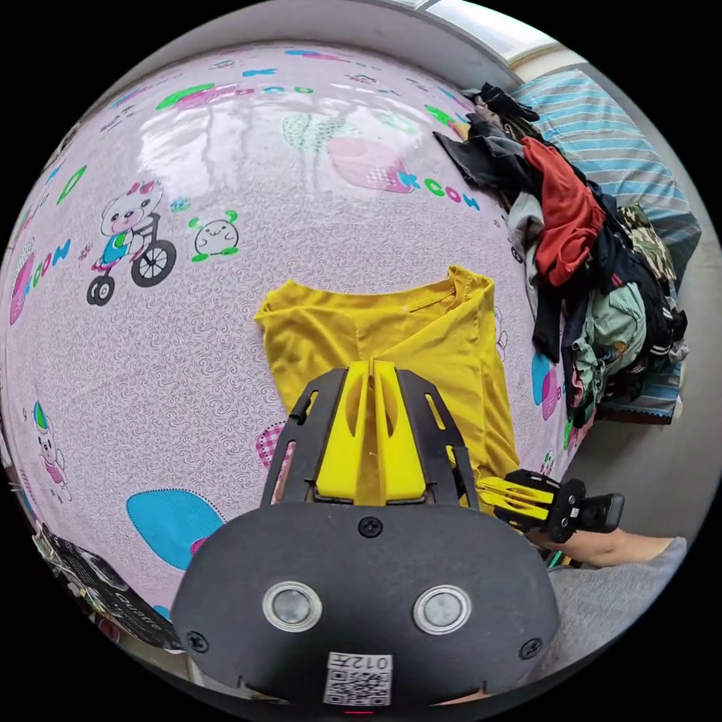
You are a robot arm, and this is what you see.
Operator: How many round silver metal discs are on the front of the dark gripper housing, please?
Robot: Two discs.
Operator: Say which is more distant from the camera: point (237, 457) or point (409, 226).
Robot: point (409, 226)
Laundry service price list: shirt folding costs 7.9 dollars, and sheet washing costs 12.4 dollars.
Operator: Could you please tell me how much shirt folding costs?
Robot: Shirt folding costs 7.9 dollars.
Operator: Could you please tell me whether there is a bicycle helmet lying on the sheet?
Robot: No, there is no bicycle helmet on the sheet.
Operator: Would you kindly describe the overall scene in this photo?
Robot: A fisheye view shows a gripper reaching toward a yellow piece of clothing on a pale pink sheet printed with cartoon characters and letters. A heap of clothes in various colours is piled on the right, beside a blue and grey striped fabric. A second gripper and part of a person are visible at the lower right.
